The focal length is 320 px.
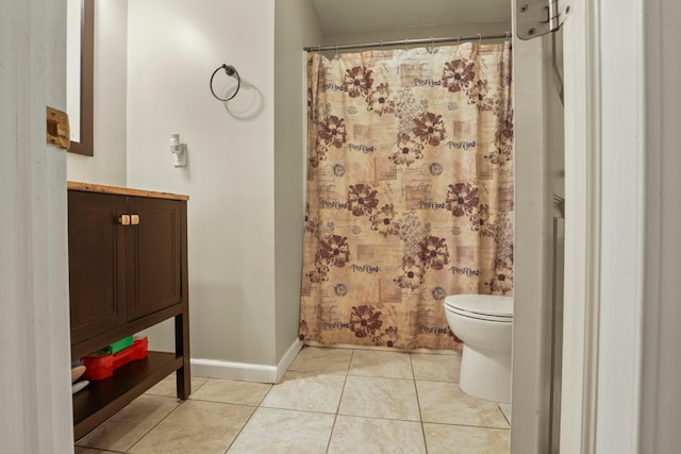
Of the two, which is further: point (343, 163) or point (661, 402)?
point (343, 163)

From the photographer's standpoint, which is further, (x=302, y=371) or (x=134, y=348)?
(x=302, y=371)

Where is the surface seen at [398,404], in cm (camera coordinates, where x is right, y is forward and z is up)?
(25, 139, -77)

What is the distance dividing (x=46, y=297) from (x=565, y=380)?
756 mm

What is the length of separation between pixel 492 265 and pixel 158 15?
2318mm

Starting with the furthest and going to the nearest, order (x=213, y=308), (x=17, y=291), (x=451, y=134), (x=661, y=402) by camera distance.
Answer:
1. (x=451, y=134)
2. (x=213, y=308)
3. (x=17, y=291)
4. (x=661, y=402)

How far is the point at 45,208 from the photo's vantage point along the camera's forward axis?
443 millimetres

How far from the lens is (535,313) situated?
2.11 ft

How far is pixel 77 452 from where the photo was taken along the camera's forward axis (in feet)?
3.54

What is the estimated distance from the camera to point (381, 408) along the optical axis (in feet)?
4.46

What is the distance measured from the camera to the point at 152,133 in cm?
168

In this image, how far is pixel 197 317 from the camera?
1647 millimetres

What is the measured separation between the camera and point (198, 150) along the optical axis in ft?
5.37

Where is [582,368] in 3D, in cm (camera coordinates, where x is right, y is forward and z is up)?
(32, 42, -19)

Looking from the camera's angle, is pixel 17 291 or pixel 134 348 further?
pixel 134 348

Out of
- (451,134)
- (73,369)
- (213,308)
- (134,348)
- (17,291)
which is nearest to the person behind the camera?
(17,291)

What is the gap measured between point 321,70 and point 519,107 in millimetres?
1645

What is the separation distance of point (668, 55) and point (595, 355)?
0.34 meters

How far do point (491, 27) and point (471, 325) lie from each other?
2381mm

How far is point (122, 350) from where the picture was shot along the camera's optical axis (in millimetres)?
1307

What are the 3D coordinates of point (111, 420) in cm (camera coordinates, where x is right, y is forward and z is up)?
(-91, 127, -77)

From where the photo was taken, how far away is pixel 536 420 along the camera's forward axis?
0.64 m

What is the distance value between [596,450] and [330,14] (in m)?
2.79
